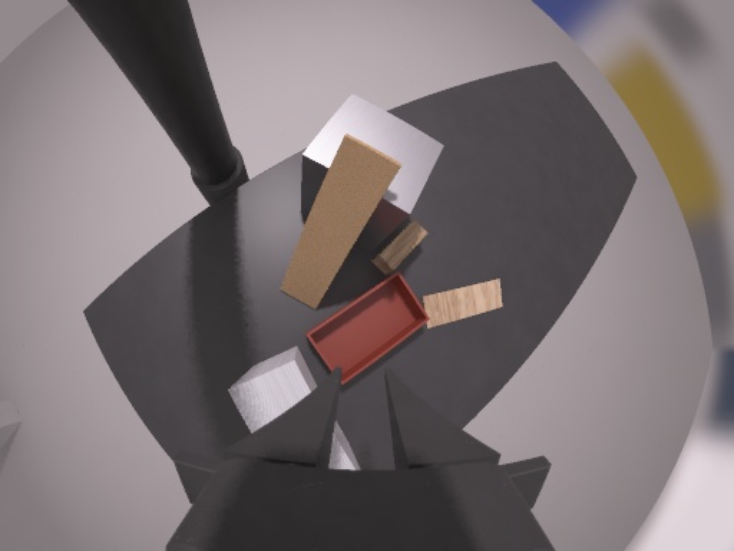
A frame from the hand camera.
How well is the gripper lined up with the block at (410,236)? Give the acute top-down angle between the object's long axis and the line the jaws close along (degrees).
around 47°

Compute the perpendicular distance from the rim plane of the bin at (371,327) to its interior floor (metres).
around 0.037 meters

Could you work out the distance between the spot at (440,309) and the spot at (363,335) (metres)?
around 0.133 meters

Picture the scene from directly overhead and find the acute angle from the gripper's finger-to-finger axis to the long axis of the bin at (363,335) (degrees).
around 36°

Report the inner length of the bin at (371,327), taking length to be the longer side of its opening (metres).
around 0.149 meters

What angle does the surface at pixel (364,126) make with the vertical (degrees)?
around 90°

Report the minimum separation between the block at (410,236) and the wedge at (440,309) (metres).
around 0.066 meters

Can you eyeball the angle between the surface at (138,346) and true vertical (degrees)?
around 90°

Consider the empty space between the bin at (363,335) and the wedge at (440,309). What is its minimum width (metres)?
around 0.011 meters

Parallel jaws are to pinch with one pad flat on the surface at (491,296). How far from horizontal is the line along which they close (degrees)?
around 80°

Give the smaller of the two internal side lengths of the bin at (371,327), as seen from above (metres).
around 0.076 meters

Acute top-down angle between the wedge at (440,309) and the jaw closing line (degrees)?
around 13°

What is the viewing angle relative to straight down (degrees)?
around 16°

